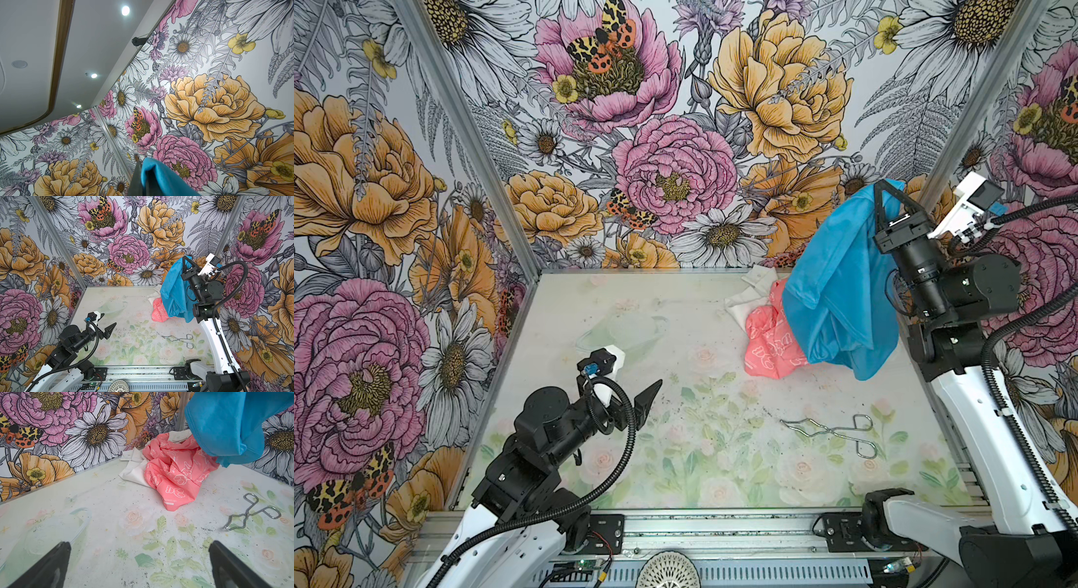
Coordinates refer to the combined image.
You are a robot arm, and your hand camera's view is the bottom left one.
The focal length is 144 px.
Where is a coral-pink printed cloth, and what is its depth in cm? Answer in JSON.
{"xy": [175, 471], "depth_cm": 46.6}
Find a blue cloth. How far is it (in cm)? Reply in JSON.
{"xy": [239, 400], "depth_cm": 25.5}
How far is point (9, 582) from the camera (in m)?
0.331
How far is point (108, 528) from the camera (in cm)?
43.4
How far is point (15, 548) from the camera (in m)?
0.389
